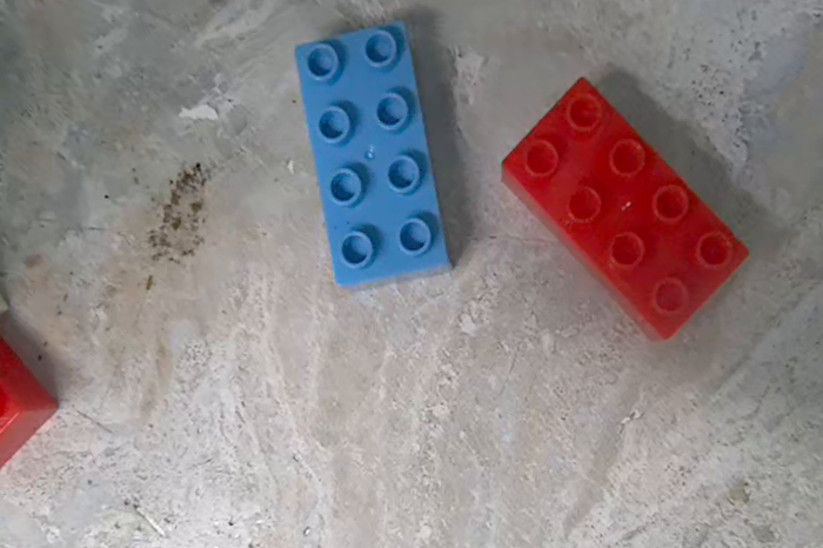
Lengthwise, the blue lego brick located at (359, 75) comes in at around 6.3 centimeters.
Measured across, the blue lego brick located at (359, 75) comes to 3.1 centimeters.
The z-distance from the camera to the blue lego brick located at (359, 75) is 21.5 centimeters.
